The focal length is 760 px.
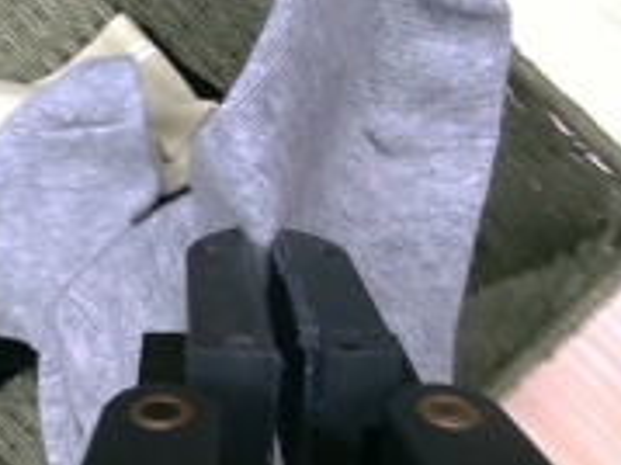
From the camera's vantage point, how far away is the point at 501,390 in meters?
0.199

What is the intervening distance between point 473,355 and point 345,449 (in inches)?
6.15

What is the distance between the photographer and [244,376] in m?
0.079

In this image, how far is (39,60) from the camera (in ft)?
1.010

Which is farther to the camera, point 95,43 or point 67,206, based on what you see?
point 95,43

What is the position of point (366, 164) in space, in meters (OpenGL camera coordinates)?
(0.011, 0.015, -0.168)

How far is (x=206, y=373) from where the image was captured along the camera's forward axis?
7.9cm

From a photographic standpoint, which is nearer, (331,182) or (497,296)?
(331,182)

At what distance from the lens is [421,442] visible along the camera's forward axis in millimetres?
70

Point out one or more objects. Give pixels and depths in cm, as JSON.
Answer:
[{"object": "grey sock", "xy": [362, 105], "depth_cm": 16.6}]

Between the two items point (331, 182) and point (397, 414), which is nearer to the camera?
point (397, 414)

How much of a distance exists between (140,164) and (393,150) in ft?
0.370

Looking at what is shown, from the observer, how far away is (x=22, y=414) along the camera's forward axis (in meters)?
0.296

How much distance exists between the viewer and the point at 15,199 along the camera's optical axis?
25.4 cm

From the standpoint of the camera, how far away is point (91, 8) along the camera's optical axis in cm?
31.1

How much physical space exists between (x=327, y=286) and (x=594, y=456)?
0.877 feet

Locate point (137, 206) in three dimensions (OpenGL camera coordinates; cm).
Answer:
(-6.0, 0.9, -25.2)

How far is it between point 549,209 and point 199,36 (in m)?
0.156
